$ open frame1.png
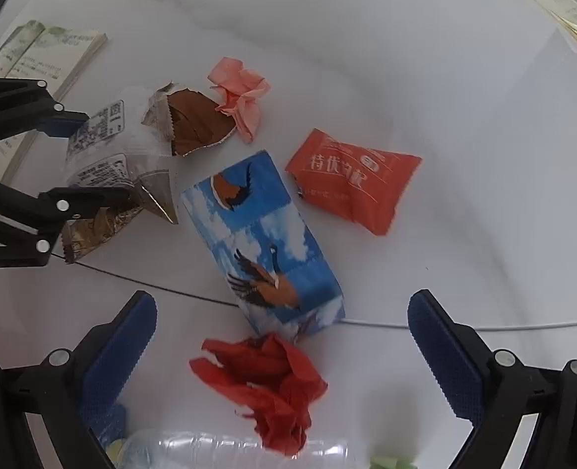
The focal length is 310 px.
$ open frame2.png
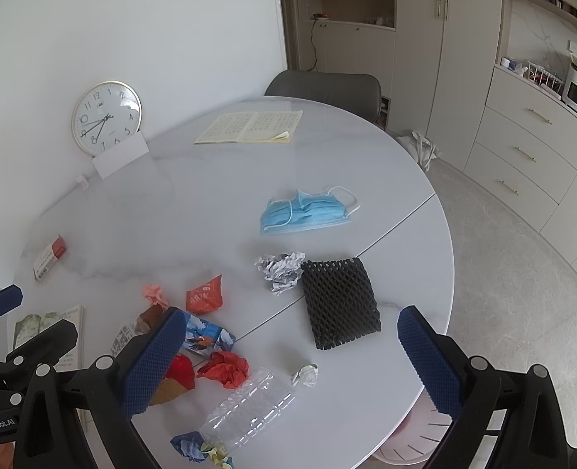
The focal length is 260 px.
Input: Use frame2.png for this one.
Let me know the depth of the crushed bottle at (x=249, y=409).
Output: The crushed bottle at (x=249, y=409) has a depth from the camera of 27.6 cm.
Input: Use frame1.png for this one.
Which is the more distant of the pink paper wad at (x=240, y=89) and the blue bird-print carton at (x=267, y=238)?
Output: Comparing the pink paper wad at (x=240, y=89) with the blue bird-print carton at (x=267, y=238), the object at greater depth is the pink paper wad.
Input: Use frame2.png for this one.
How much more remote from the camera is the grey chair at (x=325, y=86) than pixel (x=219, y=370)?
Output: Depth-wise, the grey chair at (x=325, y=86) exceeds pixel (x=219, y=370) by 57.3 cm.
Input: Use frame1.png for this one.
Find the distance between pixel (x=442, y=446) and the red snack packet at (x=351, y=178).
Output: A string stretched from pixel (x=442, y=446) to the red snack packet at (x=351, y=178) would measure 18.4 cm.
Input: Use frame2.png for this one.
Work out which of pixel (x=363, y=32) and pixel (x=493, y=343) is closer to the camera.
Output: Comparing pixel (x=363, y=32) with pixel (x=493, y=343), the nearer to the camera is pixel (x=493, y=343).
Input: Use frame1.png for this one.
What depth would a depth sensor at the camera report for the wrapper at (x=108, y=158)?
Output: The picture puts the wrapper at (x=108, y=158) at a depth of 15.5 cm.
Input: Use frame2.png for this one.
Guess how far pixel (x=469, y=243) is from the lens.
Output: Seen from the camera, pixel (x=469, y=243) lies at a depth of 125.9 cm.
